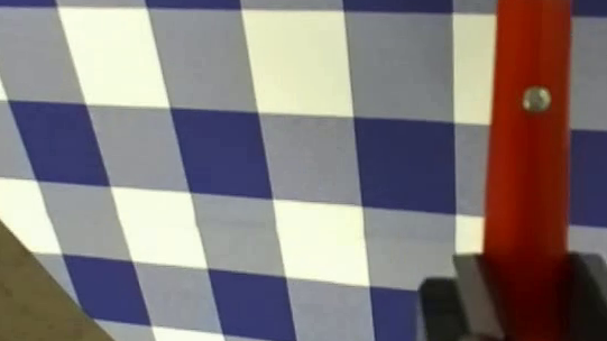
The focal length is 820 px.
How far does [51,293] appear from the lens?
155.8cm

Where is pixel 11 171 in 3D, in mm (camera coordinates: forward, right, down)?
(409, -139, 1)

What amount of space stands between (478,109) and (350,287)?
11.1 centimetres

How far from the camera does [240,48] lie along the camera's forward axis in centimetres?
32.9

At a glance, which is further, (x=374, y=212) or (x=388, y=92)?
(x=374, y=212)

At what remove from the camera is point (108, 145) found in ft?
1.245

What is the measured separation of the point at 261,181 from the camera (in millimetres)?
360

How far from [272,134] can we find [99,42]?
8.0 cm

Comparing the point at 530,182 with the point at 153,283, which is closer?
the point at 530,182

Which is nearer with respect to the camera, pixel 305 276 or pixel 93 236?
pixel 305 276

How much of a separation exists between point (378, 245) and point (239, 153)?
7.2cm

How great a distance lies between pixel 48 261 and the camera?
434 millimetres

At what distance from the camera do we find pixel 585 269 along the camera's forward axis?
0.153 meters

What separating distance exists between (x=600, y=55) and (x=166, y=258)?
0.739ft

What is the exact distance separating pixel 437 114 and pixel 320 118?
0.158 feet

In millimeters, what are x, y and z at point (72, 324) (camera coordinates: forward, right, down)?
(1580, -433, 293)

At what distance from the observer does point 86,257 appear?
42.2 cm

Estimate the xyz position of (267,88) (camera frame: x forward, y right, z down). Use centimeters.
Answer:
(33.4, -1.4, -3.3)

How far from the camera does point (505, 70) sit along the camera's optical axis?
15.5 centimetres

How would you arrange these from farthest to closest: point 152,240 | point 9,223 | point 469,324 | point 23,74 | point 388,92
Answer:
1. point 9,223
2. point 152,240
3. point 23,74
4. point 388,92
5. point 469,324

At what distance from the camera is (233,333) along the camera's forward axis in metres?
0.416

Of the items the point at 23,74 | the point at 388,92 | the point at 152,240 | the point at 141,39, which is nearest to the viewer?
the point at 388,92

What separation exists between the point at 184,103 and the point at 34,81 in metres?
0.072
